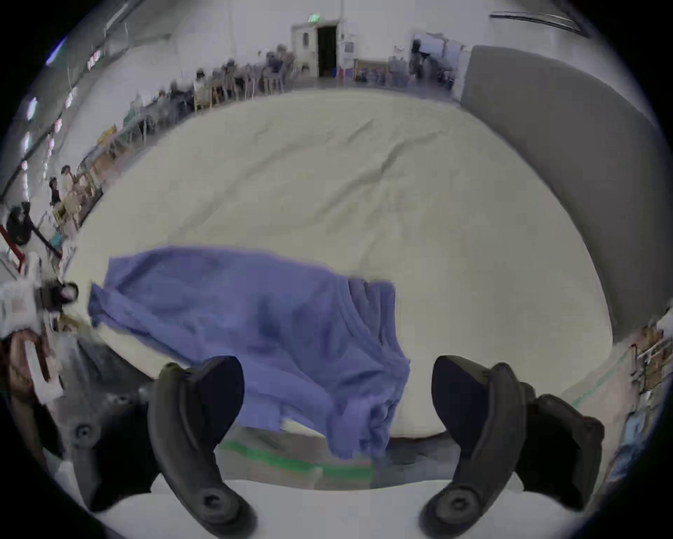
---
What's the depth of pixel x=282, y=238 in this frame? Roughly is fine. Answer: about 11 inches
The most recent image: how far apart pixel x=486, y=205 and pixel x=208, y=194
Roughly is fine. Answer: about 23 inches
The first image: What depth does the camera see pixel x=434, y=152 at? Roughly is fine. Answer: about 16 inches
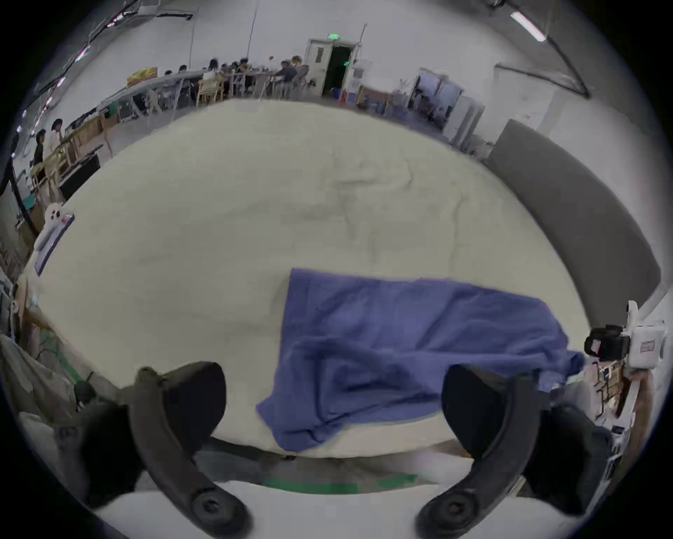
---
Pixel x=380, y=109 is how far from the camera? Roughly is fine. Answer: about 194 inches
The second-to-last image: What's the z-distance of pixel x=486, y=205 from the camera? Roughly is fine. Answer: about 12 inches
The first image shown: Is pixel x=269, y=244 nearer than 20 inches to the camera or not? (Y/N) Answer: Y
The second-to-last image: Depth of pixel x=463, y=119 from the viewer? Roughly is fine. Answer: about 26 inches
